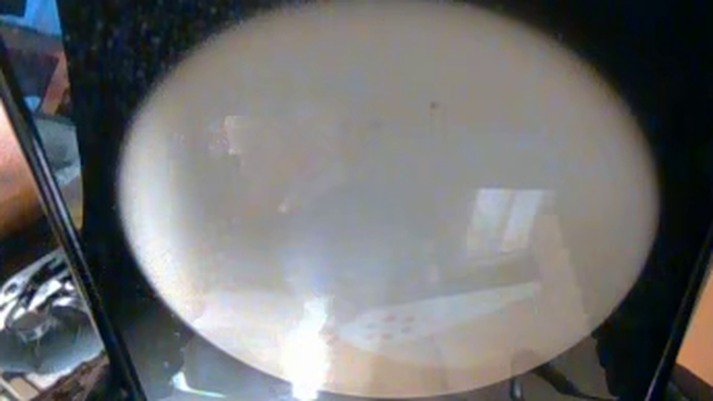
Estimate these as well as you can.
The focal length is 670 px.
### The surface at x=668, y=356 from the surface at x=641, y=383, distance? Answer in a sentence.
My estimate is 6 millimetres.

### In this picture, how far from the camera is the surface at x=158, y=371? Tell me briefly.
Depth: 89 millimetres.

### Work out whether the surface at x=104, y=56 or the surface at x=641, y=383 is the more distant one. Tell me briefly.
The surface at x=641, y=383, I'd say.

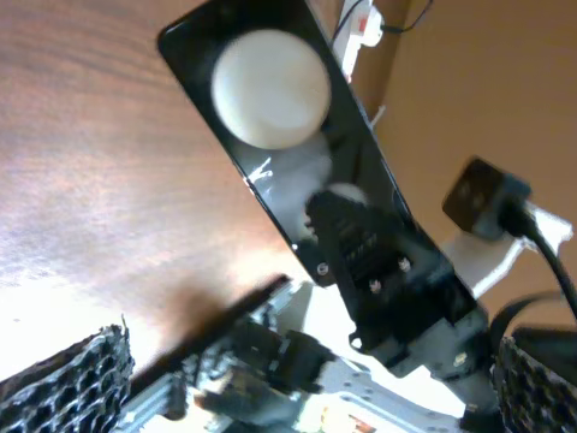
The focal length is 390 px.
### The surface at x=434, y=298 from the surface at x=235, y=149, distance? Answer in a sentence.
My estimate is 137 millimetres.

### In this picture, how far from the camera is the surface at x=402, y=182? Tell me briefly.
Depth: 951 millimetres.

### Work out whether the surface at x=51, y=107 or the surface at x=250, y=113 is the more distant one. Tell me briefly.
The surface at x=51, y=107, I'd say.

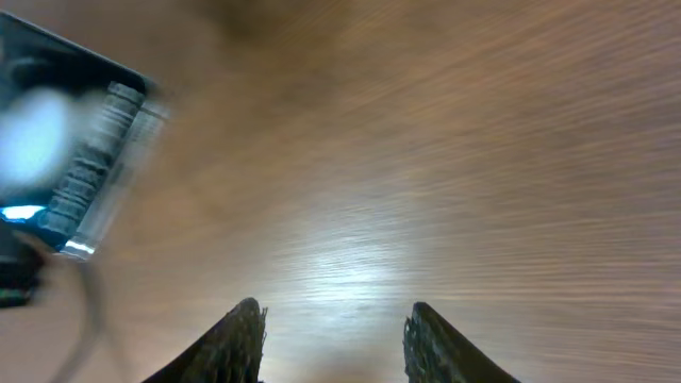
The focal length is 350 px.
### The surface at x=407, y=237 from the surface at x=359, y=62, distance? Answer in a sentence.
My estimate is 89 millimetres.

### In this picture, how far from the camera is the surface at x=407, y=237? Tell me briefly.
Depth: 177 millimetres.

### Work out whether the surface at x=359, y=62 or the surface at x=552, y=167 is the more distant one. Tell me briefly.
The surface at x=359, y=62, I'd say.

